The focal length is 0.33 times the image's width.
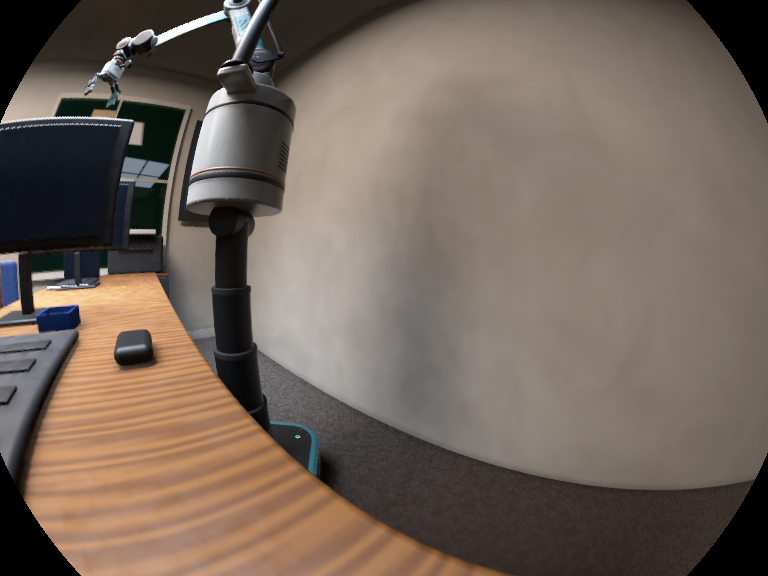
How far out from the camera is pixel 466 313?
100.2 centimetres

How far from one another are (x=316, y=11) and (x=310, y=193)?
168.8 cm

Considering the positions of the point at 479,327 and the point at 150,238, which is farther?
the point at 150,238

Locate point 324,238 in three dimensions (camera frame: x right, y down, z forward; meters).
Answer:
(-0.364, -0.303, 1.491)

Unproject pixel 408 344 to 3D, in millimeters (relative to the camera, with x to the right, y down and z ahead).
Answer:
(117, 270, 1180)

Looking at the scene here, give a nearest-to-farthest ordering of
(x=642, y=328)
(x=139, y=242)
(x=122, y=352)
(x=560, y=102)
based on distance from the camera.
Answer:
1. (x=122, y=352)
2. (x=642, y=328)
3. (x=560, y=102)
4. (x=139, y=242)

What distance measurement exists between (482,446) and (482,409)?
21.1cm

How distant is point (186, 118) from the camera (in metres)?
1.628

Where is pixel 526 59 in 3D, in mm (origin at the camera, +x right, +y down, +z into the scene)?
(659, -1057, 683)

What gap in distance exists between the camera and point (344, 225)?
4.541ft

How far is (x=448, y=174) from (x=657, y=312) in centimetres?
104.0

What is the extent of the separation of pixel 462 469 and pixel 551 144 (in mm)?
1445

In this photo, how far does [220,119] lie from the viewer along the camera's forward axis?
1.435ft

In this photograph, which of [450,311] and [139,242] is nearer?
[450,311]

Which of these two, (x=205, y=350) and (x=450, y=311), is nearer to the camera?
(x=450, y=311)

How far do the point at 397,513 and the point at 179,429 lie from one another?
0.923m

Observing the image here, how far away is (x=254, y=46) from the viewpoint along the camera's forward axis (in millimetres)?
364

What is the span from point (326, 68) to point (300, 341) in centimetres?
218.4

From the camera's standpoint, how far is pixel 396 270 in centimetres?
119.6

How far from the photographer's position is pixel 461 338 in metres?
1.020

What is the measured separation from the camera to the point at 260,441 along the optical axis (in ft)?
0.559

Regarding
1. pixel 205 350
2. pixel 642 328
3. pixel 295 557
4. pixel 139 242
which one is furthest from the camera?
pixel 205 350

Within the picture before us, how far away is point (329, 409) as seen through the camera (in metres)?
1.394
